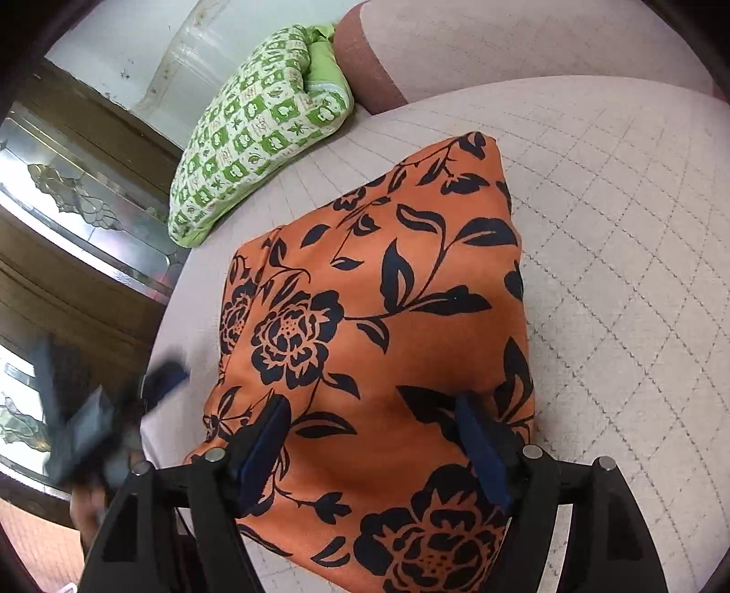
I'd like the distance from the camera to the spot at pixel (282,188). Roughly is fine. The depth is 0.41 meters.
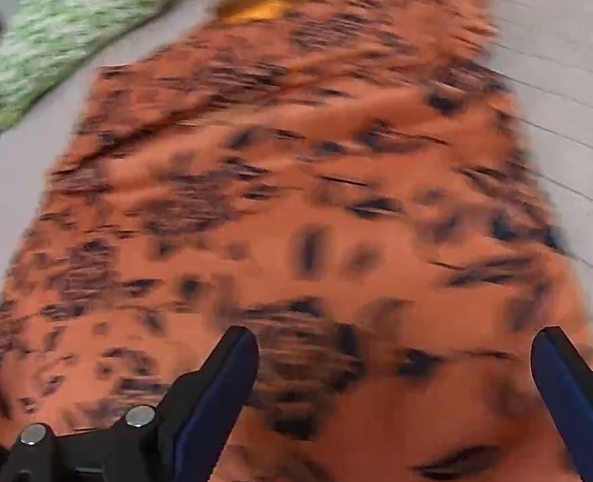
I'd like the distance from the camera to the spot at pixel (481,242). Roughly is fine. The depth is 0.19 meters.
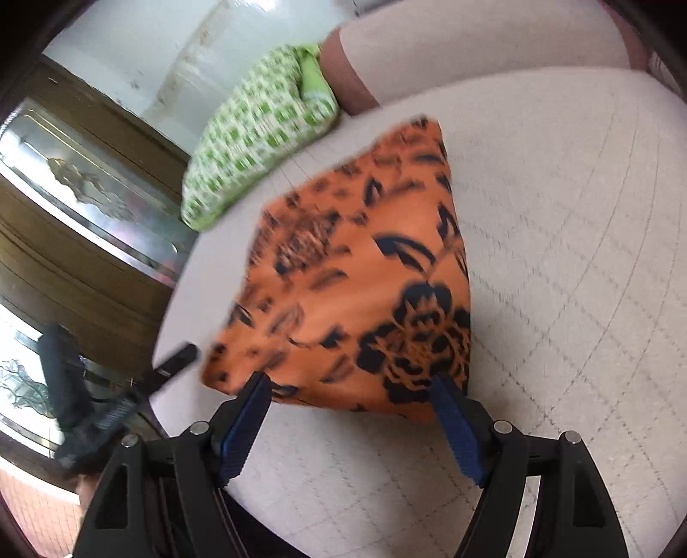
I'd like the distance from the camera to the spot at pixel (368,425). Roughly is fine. The depth is 0.17 meters.
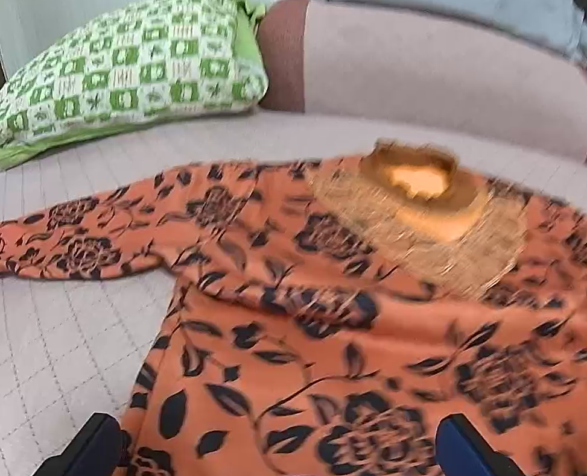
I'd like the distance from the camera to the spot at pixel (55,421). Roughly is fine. The depth is 0.23 meters.
